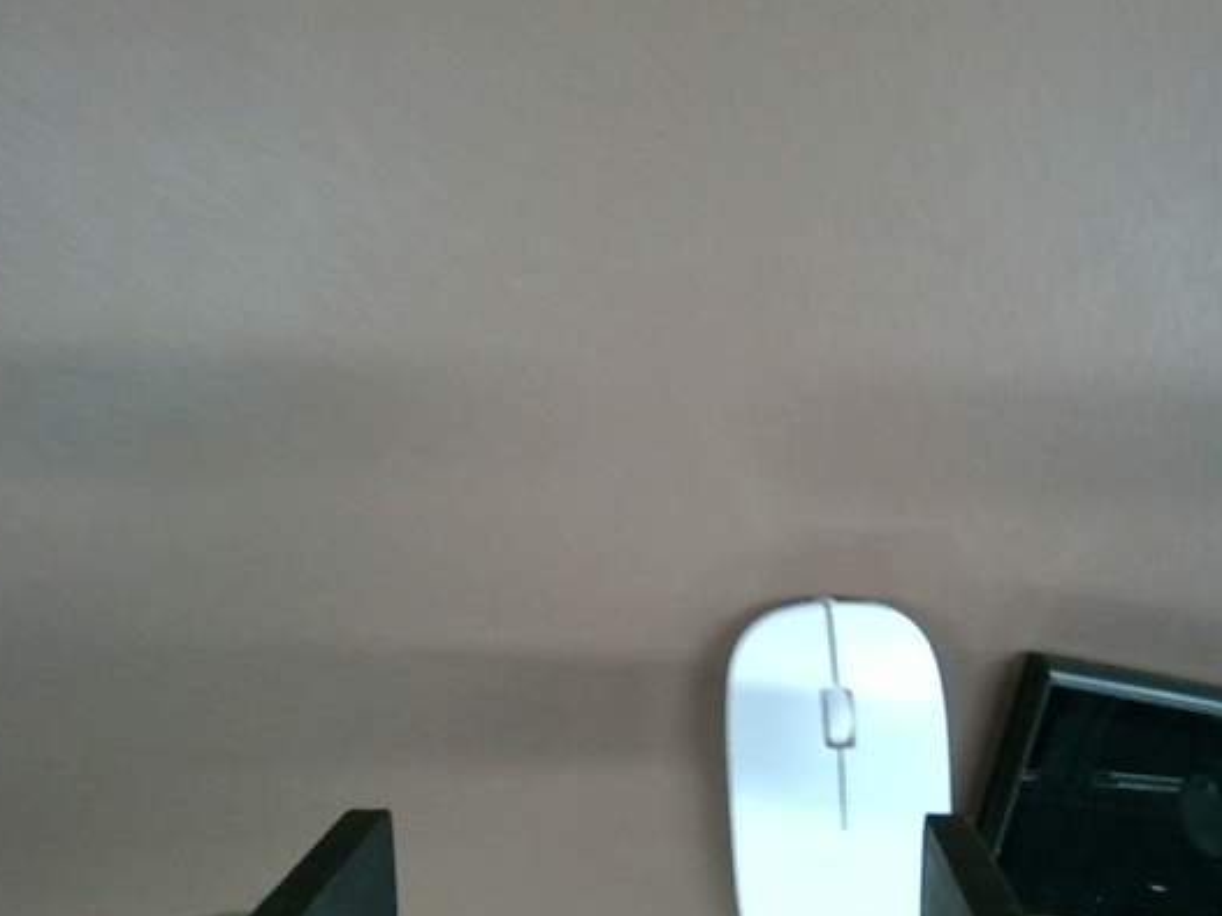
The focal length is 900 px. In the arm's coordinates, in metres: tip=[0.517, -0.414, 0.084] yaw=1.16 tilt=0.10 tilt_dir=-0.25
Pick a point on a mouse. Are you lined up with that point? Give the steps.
Mouse: pixel (838, 724)
Where the gripper would land: (672, 694)
Error right in the picture ≈ 0.043 m
Error up in the picture ≈ -0.001 m
Picture right, in the arm's axes = (cos(yaw), sin(yaw)) = (cos(1.16), sin(1.16)) = (0.399, 0.917)
Picture up, in the arm's axes = (-sin(yaw), cos(yaw)) = (-0.917, 0.399)
Move = error right * picture right + error up * picture up = 0.043 * (0.399, 0.917) + (-0.001) * (-0.917, 0.399) = (0.018, 0.039) m
Target = tip + move = (0.517, -0.414) + (0.018, 0.039) = (0.535, -0.375) m
Length of the move = sqrt(0.018^2 + 0.039^2) = 0.043 m
Lined up (within 0.02 m)? 0.043 >= 0.02, so no
